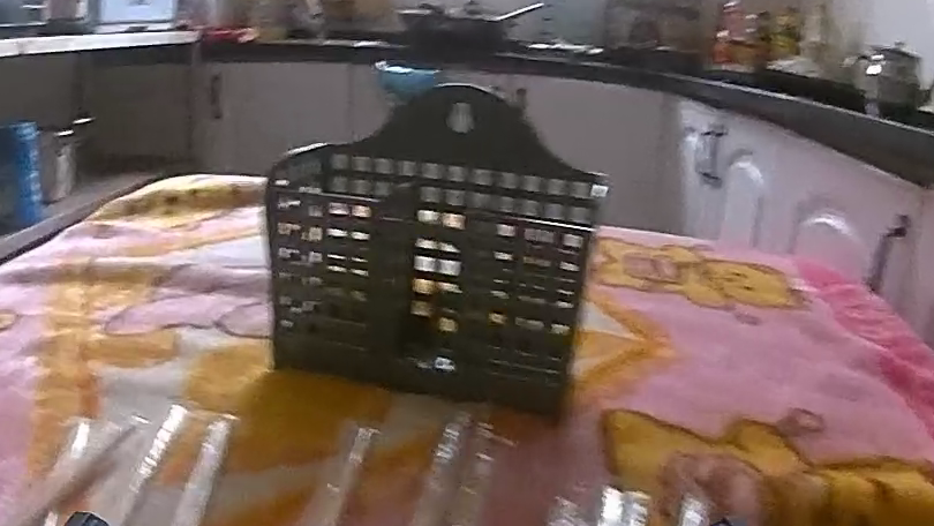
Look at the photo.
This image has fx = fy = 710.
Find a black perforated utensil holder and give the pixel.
column 434, row 286

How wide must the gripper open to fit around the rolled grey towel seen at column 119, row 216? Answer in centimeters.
This image doesn't seem to have a rolled grey towel in it.

